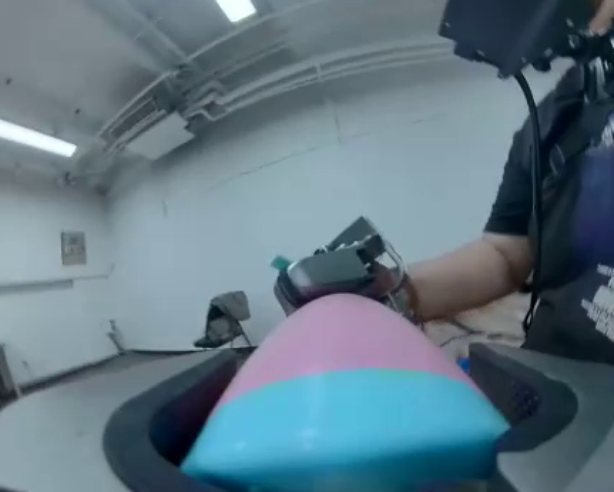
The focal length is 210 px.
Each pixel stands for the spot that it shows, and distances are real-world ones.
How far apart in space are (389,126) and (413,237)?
5.270 ft

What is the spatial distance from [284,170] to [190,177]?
1.83 m

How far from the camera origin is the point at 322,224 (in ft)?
9.44

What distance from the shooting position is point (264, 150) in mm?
3191

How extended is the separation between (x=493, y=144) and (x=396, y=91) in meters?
1.61

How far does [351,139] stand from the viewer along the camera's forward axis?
277.6 centimetres

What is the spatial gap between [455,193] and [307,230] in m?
2.06

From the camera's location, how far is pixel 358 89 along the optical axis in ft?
9.00

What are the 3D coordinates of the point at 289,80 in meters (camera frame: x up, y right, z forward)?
(2.309, -0.337, 2.626)

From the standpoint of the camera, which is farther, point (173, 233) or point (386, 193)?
point (173, 233)

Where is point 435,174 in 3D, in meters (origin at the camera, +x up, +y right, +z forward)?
(0.957, 1.650, 2.401)

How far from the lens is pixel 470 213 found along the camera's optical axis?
224.3cm

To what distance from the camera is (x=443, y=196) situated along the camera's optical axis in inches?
93.19

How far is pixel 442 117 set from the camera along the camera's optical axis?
7.673 ft

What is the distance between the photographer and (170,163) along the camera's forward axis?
3836 millimetres

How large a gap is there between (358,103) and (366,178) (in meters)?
1.21

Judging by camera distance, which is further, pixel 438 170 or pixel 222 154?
pixel 222 154

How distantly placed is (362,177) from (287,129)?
4.654 ft

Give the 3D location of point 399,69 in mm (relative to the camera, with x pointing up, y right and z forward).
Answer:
(2752, 1284, 2520)

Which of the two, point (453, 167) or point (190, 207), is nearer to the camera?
point (453, 167)

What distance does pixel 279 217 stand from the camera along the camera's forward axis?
3.07 m
